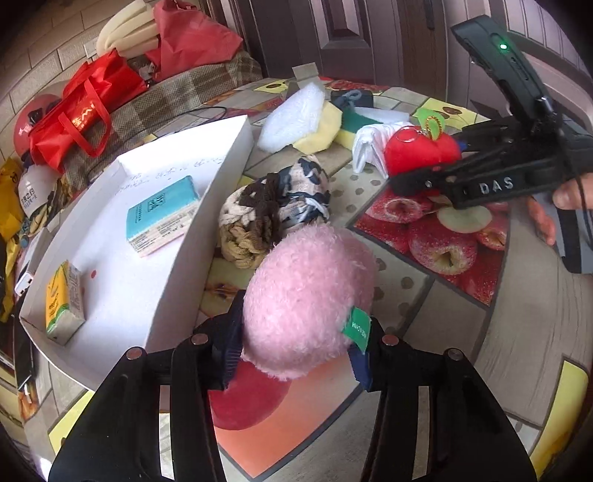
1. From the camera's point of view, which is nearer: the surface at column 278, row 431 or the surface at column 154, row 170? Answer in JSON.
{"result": "surface at column 278, row 431"}
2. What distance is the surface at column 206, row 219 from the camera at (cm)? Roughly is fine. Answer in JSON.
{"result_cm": 15}
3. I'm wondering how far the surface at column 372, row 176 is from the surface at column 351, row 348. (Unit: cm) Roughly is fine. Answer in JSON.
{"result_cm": 16}
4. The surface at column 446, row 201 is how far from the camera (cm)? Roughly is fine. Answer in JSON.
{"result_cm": 16}
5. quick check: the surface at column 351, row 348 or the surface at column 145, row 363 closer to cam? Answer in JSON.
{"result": "surface at column 145, row 363"}
